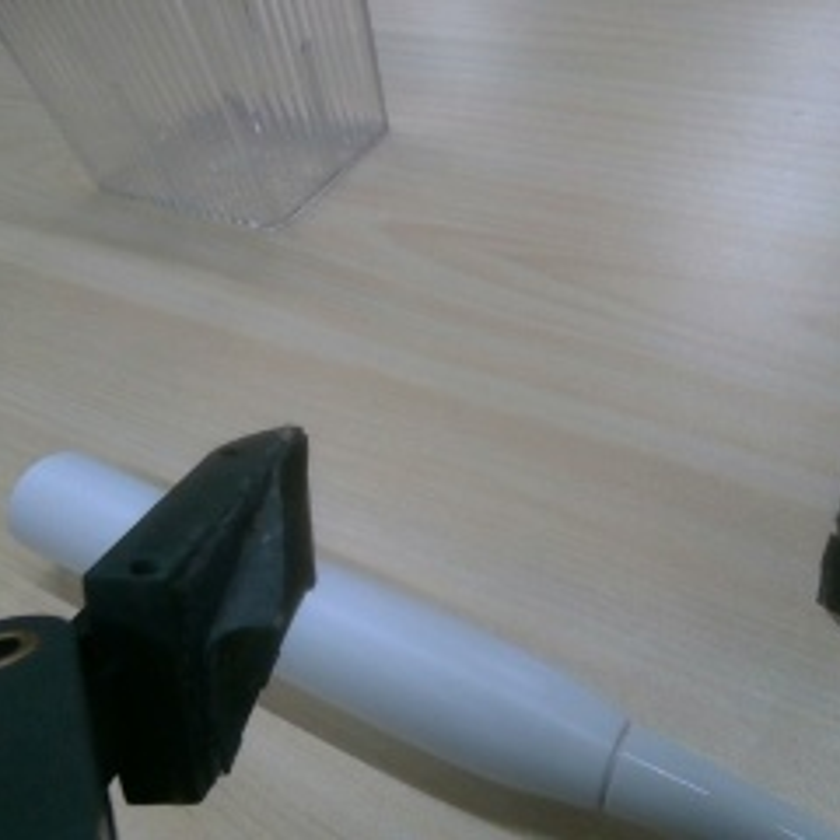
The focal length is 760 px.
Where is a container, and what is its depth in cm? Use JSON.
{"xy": [201, 106], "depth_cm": 24.0}
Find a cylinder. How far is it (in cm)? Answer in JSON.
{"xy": [425, 677], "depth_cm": 14.3}
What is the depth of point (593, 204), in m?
0.265
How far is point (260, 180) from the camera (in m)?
0.259
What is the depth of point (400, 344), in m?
0.230
